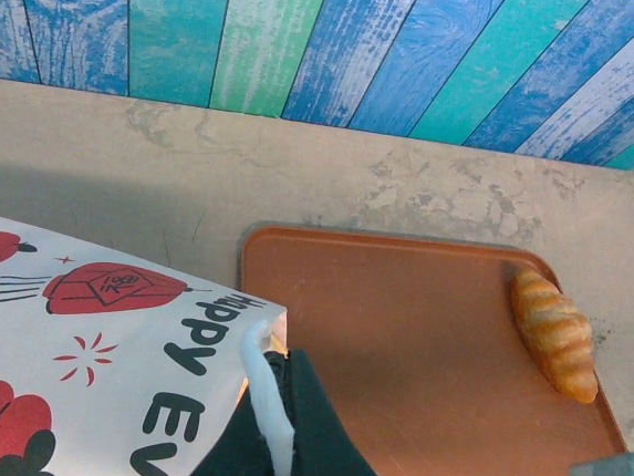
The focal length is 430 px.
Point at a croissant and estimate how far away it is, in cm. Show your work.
Pixel: (557, 331)
Edges: (529, 349), (588, 320)
Span in pixels = sqrt((588 - 529)^2 + (349 - 320)^2) = 66 px
Physical span: about 6.3 cm
Distance from the camera = focal length * physical span / span in pixels = 430 * 6.3 / 66 = 41.0 cm
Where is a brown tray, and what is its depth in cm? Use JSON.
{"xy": [440, 395], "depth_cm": 40.1}
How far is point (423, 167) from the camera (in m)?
0.564
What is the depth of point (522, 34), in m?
0.494
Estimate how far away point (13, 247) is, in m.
0.199
